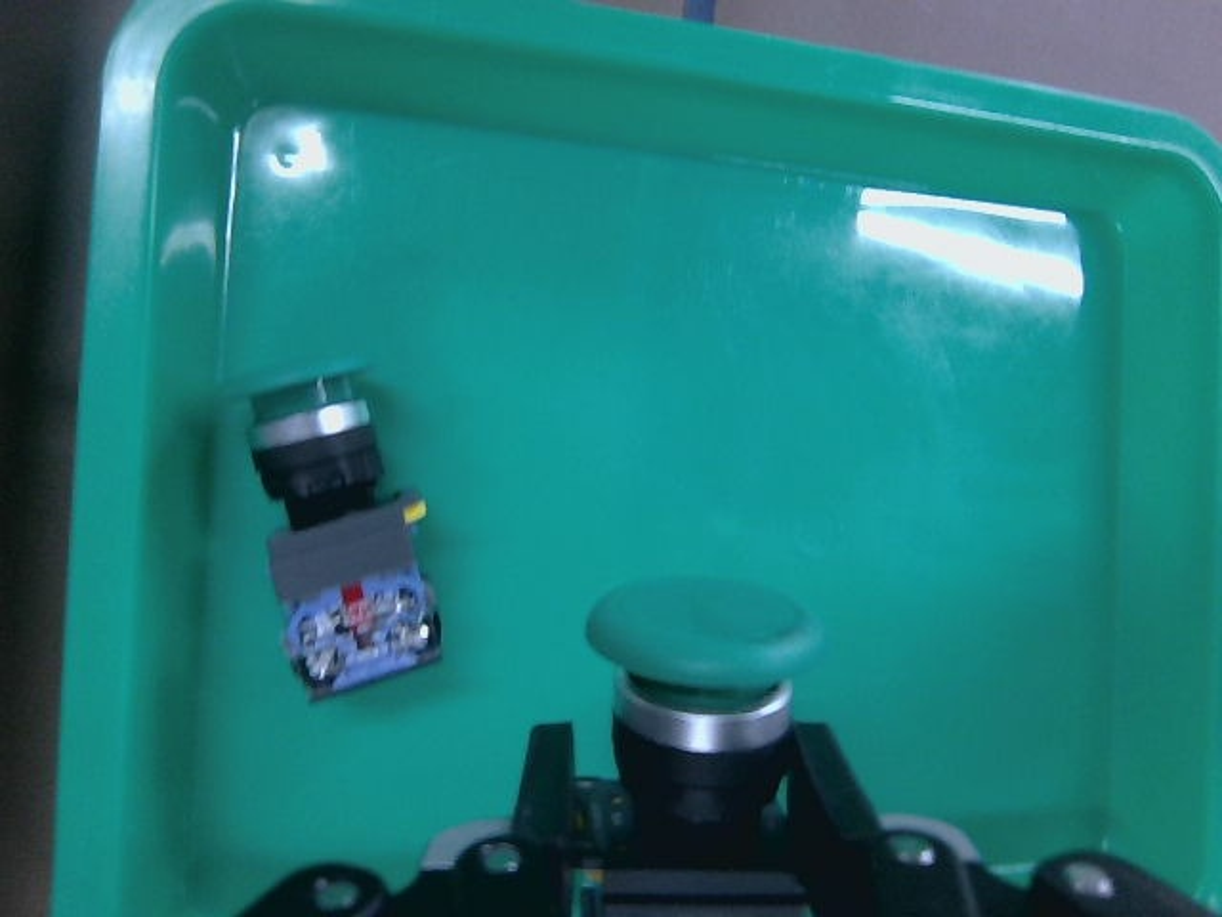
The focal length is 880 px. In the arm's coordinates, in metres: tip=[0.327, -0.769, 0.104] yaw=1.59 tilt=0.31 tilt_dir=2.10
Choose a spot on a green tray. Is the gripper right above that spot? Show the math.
Green tray: at (842, 329)
Spot straight below the gripper: (682, 784)
Gap right in the image: about 0.087 m
Gap up in the image: about 0.104 m
Image right, in the arm's axes = (cos(yaw), sin(yaw)) = (cos(1.59), sin(1.59)) = (-0.019, 1.000)
Image up, in the arm's axes = (-sin(yaw), cos(yaw)) = (-1.000, -0.019)
Move = gap right * image right + gap up * image up = 0.087 * (-0.019, 1.000) + 0.104 * (-1.000, -0.019) = (-0.106, 0.085) m
New position = tip + move = (0.327, -0.769) + (-0.106, 0.085) = (0.221, -0.684) m
Length of the move = sqrt((-0.106)^2 + 0.085^2) = 0.136 m
Lined up (within 0.02 m)? 0.136 >= 0.02, so no
